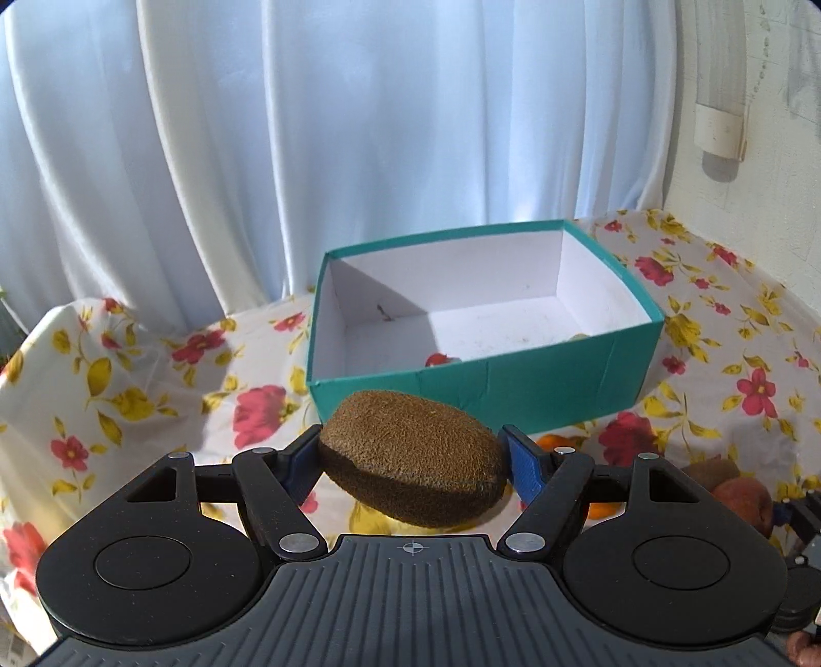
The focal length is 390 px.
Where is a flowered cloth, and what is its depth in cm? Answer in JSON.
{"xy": [98, 394], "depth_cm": 32.7}
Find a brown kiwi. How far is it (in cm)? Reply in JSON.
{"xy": [417, 459], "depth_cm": 11.3}
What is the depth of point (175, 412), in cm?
39.0
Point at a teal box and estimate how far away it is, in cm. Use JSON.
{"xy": [500, 299], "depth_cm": 48.1}
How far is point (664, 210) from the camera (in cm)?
65.9
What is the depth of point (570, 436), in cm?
31.8
